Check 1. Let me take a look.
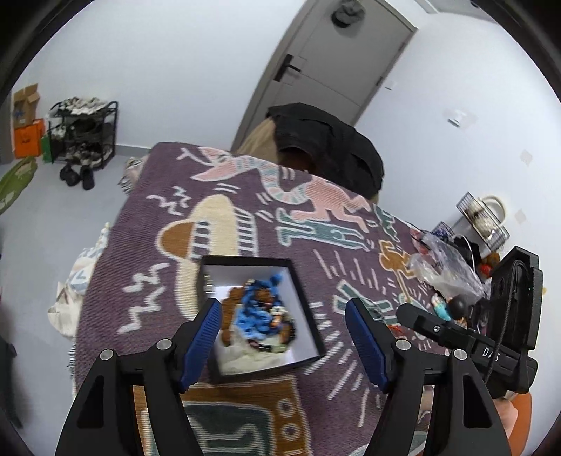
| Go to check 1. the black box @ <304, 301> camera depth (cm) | 22 |
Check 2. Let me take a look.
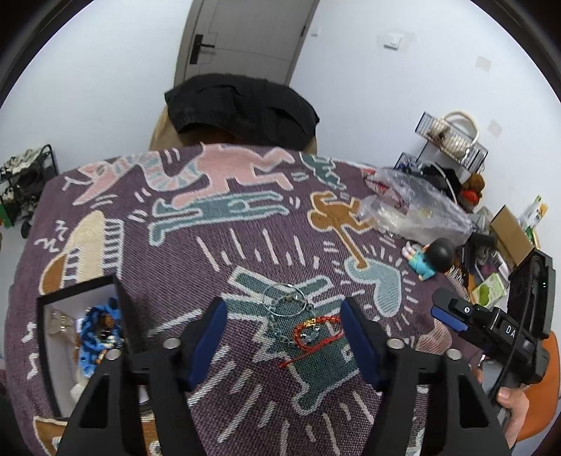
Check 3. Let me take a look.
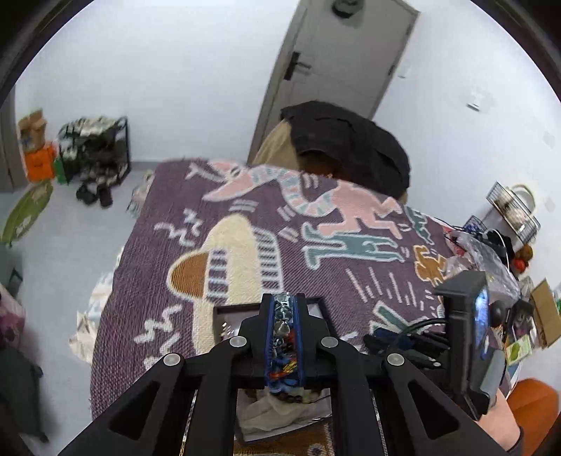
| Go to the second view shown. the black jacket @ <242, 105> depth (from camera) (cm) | 53 |
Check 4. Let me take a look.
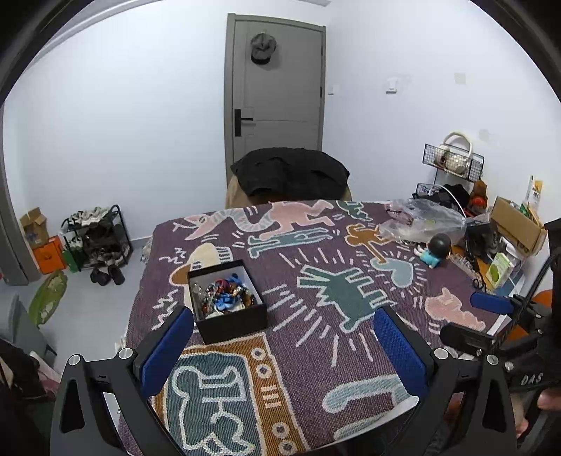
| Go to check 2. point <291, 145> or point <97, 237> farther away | point <291, 145> |
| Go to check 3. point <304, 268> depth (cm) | 30 |
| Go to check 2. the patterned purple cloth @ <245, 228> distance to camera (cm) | 31 |
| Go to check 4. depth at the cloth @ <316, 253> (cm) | 50 |
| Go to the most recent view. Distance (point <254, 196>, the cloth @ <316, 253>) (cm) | 41 |
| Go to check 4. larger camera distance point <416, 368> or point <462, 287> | point <462, 287> |
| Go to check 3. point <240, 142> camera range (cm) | 151 |
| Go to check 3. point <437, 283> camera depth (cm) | 38 |
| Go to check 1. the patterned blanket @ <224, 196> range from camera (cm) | 36 |
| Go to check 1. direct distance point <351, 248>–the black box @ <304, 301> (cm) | 25 |
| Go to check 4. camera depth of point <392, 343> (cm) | 9 |
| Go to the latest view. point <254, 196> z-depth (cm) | 81 |
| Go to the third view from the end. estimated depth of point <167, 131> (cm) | 46 |
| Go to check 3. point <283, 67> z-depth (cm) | 111 |
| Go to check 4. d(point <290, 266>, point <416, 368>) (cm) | 40 |
